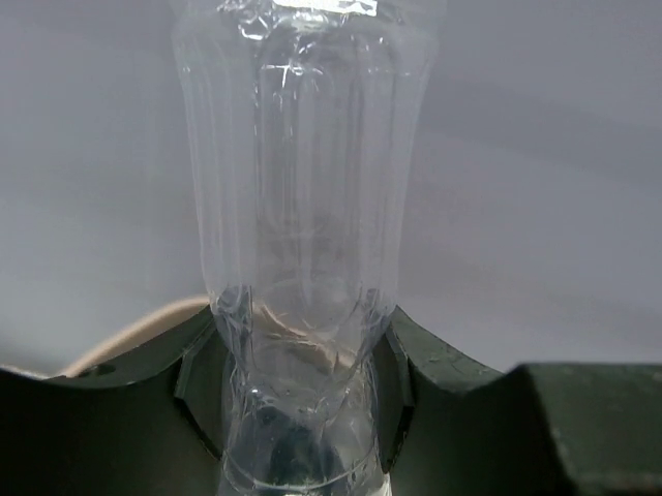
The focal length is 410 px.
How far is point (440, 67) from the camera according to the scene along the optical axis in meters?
0.367

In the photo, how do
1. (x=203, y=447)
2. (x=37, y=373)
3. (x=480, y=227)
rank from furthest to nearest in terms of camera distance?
(x=37, y=373), (x=480, y=227), (x=203, y=447)

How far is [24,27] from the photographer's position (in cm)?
39.0

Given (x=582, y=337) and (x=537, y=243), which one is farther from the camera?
(x=582, y=337)

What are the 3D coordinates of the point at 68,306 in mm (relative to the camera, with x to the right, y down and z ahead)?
(-357, 76, 564)

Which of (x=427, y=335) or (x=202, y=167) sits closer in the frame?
(x=427, y=335)

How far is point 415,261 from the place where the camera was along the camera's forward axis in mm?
466

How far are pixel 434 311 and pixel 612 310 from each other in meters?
0.205

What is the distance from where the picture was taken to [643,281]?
0.449 m

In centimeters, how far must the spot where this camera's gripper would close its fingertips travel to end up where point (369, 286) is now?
33.1

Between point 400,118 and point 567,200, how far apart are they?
0.193 meters

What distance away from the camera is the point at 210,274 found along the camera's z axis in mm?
499

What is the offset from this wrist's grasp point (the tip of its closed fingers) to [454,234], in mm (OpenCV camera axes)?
(149, -36, 294)

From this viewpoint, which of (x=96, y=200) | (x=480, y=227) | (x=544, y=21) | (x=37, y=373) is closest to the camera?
(x=544, y=21)

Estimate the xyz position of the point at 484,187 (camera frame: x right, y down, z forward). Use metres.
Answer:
(0.166, -0.066, 0.415)

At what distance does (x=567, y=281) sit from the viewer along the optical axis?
0.459m

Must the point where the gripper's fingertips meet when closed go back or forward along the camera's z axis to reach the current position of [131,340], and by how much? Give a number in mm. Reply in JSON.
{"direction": "forward", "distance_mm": 195}

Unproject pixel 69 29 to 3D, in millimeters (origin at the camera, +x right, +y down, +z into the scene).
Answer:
(-244, -215, 387)

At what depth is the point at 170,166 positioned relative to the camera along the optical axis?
0.442 meters

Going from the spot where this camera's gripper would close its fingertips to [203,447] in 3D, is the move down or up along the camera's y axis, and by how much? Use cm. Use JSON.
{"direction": "down", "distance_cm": 2.9}

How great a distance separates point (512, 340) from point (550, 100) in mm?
288

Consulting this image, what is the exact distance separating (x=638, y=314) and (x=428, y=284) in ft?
0.814

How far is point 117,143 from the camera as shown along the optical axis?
1.425 ft

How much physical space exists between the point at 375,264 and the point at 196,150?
230 millimetres

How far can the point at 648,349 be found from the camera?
49.5 centimetres

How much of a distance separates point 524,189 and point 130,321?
1.734ft

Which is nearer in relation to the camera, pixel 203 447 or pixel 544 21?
pixel 203 447
